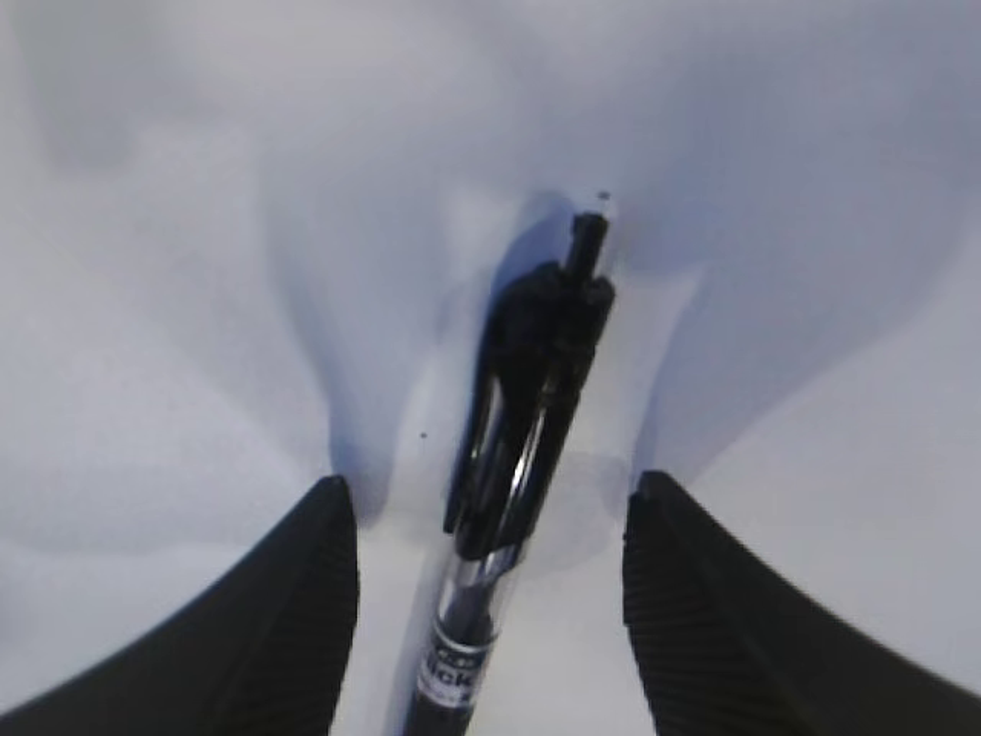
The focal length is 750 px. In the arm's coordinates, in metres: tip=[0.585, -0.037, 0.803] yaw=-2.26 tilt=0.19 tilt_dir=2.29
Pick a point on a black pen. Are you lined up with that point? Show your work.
Black pen: at (515, 460)
Going straight down, the gripper lands at: (487, 496)
Error right in the image ≈ 0.005 m
Error up in the image ≈ 0.012 m
Image right, in the arm's axes = (cos(yaw), sin(yaw)) = (cos(-2.26), sin(-2.26)) = (-0.636, -0.772)
Image up, in the arm's axes = (-sin(yaw), cos(yaw)) = (0.772, -0.636)
Move = error right × image right + error up × image up = 0.005 × (-0.636, -0.772) + 0.012 × (0.772, -0.636) = (0.006, -0.011) m
Target = tip + move = (0.585, -0.037) + (0.006, -0.011) = (0.591, -0.048) m
Distance to move = √(0.006² + (-0.011)²) = 0.013 m
Lined up (within 0.02 m)? 0.013 < 0.02, so yes
